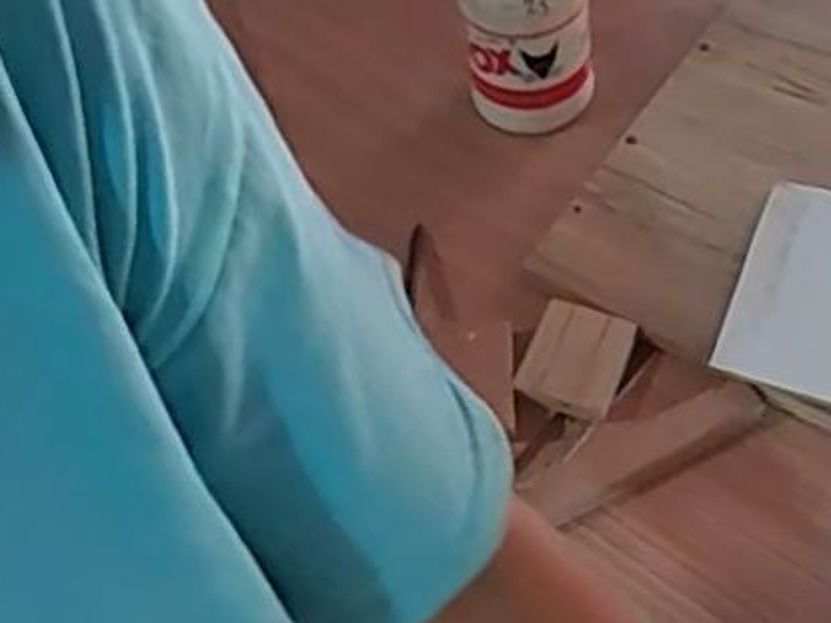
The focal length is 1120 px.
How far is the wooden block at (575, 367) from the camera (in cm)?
62.9
